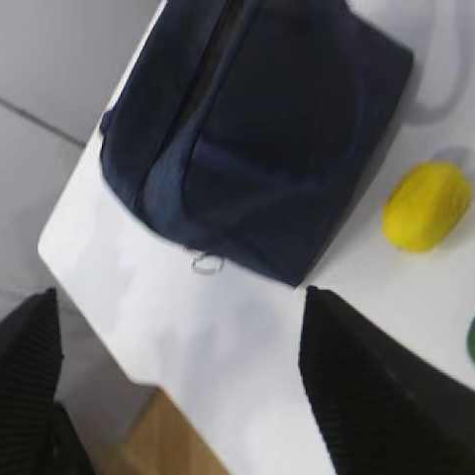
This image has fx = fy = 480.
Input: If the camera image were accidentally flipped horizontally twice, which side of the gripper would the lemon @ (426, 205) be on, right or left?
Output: right
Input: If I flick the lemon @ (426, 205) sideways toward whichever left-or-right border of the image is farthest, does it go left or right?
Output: left
